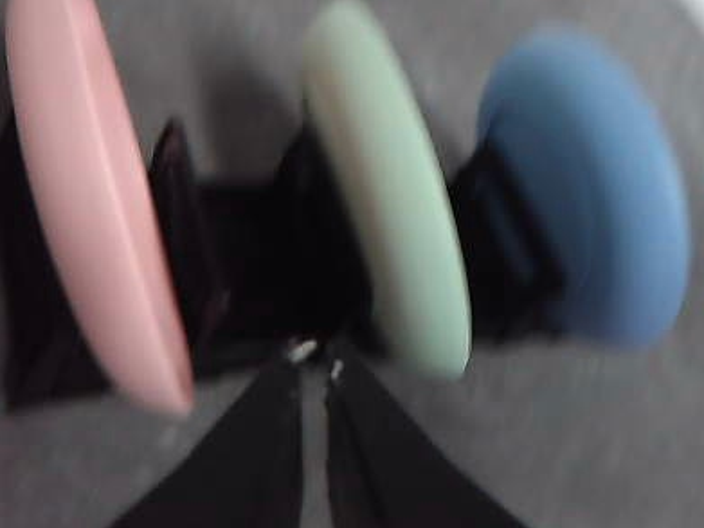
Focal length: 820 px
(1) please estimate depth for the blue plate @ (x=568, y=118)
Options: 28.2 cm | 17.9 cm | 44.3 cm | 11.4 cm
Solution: 44.3 cm
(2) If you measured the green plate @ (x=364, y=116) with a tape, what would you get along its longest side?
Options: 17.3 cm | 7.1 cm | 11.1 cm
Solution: 17.3 cm
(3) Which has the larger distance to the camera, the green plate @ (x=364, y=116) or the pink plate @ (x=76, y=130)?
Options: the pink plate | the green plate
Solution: the green plate
